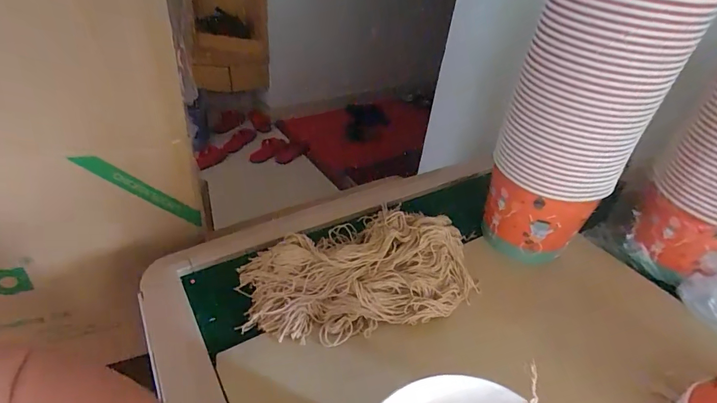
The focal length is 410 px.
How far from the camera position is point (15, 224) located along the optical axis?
532 millimetres

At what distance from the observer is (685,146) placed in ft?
1.786

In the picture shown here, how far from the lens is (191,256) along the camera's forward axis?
55.8 centimetres

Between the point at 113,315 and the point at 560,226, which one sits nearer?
the point at 560,226

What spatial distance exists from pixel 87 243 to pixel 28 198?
92 mm

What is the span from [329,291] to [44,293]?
0.426 meters

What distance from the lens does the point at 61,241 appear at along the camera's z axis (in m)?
0.562

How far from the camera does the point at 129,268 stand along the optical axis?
610 mm

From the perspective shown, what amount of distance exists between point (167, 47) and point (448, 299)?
1.542 ft

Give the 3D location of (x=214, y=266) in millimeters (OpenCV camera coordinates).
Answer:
(-199, 90, 559)

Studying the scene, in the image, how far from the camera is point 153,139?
0.534 m

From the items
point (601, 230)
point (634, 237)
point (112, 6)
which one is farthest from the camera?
point (601, 230)

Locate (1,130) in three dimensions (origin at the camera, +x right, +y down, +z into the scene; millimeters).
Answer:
(-413, -83, 469)

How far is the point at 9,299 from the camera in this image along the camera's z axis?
0.568 m

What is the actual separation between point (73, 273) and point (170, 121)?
0.886ft

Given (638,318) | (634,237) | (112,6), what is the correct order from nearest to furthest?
(112,6), (638,318), (634,237)

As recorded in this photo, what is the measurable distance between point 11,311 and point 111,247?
16.0 centimetres

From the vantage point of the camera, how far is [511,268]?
59.6 cm

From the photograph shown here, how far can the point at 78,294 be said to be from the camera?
0.600m

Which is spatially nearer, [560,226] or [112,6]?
[112,6]

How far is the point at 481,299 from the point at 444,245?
86mm

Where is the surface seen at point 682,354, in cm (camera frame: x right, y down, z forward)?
(39.9, 18.9, 49.9)

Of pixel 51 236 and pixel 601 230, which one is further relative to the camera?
pixel 601 230
